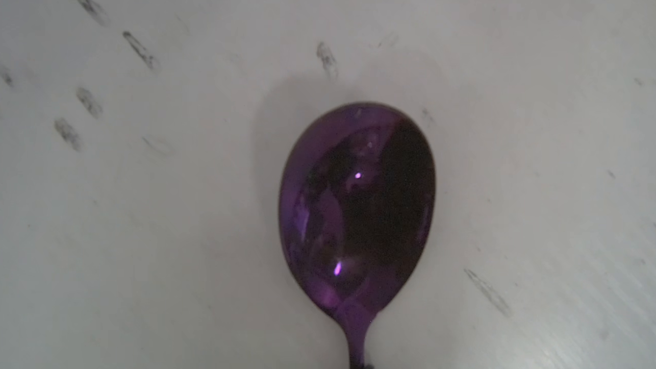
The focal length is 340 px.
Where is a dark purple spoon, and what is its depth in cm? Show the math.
Position in the image: (358, 175)
Edges: (279, 203), (414, 267)
Size in the image = sqrt((414 - 279)^2 + (267 - 203)^2) = 149 px
True size: about 3.7 cm
Distance from the camera = focal length * true size / size in the image = 340 * 3.7 / 149 = 8.4 cm
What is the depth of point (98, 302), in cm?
9.8
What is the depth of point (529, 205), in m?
0.095
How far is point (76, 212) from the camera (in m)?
0.098
